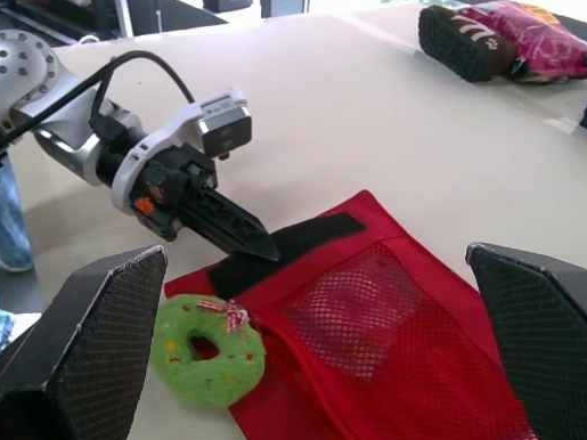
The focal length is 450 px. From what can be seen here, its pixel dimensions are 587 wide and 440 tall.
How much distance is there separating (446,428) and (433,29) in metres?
0.579

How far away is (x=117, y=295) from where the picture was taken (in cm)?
7.4

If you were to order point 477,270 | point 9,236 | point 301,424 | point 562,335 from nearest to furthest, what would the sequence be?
point 562,335 < point 477,270 < point 301,424 < point 9,236

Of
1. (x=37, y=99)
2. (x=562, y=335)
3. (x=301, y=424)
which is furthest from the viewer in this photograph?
(x=37, y=99)

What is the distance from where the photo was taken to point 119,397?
2.81 inches

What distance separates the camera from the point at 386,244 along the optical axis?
34.6 centimetres

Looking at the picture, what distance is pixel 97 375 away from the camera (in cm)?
6.5

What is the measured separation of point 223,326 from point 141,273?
19.0 centimetres

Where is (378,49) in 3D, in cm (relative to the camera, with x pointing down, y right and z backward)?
(-26.3, 13.1, -70.2)

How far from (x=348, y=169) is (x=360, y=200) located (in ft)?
0.196

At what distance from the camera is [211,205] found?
1.029 feet

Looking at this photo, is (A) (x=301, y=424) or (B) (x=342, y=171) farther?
(B) (x=342, y=171)

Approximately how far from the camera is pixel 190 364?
0.256 meters

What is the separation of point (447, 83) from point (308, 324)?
456mm

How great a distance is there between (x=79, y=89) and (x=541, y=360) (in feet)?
1.058

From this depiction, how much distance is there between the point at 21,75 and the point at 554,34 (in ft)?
2.026

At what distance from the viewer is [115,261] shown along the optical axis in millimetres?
83

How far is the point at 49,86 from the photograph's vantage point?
318 millimetres

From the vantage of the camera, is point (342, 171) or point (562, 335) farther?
point (342, 171)

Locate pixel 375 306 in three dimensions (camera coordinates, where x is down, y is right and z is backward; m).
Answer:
(0.058, 0.055, -0.300)

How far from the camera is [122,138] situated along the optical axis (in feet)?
1.032

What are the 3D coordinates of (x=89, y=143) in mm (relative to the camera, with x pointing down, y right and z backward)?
(-56, -147, -314)

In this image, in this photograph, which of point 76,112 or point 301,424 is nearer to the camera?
point 301,424
